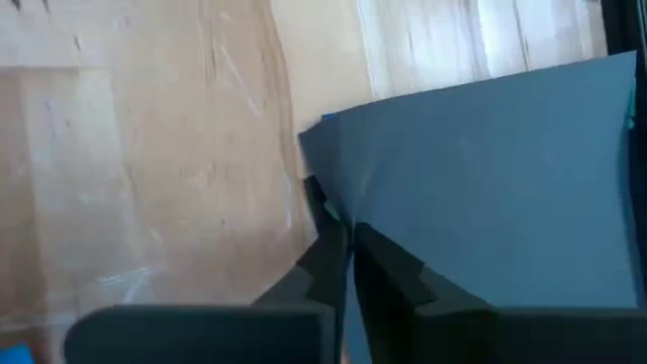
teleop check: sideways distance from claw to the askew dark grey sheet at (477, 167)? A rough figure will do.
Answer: 7 centimetres right
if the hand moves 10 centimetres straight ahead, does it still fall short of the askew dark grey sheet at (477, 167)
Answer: no
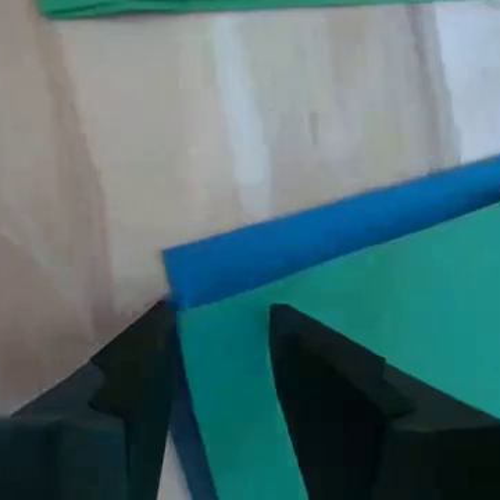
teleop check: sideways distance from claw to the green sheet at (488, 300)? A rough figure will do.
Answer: 9 centimetres right
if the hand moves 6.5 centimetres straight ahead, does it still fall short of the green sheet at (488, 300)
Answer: no
